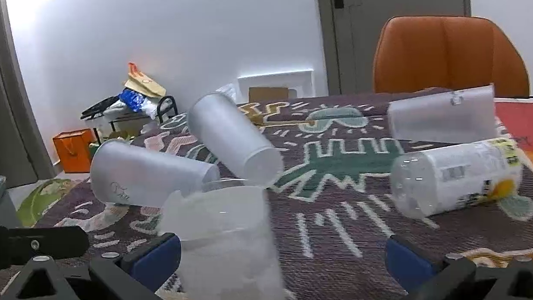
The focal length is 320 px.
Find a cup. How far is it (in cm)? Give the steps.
Pixel: (217, 122)
Endpoints: (219, 158), (252, 125)
Span in the image = √((252 - 219)² + (158 - 125)²) = 47 px
True span ≈ 5.9 cm
Distance from the camera = focal length × true span / span in the image = 320 × 5.9 / 47 = 40.2 cm
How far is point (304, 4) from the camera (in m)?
1.615
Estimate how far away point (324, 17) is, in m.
1.630
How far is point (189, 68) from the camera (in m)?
1.904
